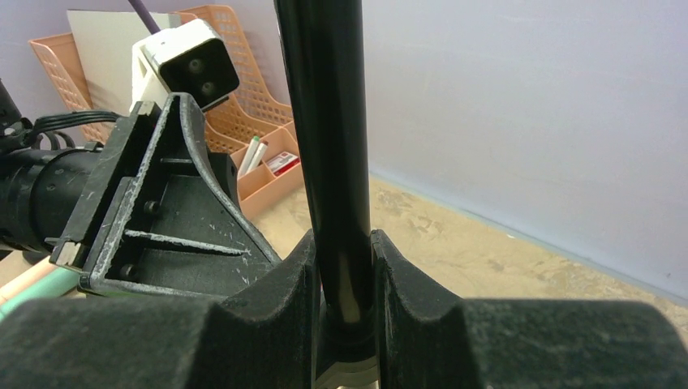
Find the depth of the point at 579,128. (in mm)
430 mm
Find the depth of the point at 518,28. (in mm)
422 mm
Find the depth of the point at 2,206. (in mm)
168 mm
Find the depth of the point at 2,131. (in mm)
170 mm
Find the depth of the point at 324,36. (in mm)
69 mm
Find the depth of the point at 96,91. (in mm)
588 mm
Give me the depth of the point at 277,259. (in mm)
153 mm
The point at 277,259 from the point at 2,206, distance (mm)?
139 mm
